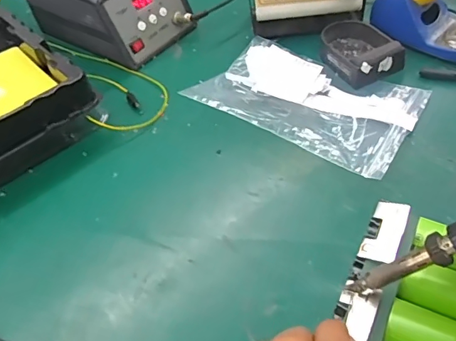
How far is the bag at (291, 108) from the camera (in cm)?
52.9
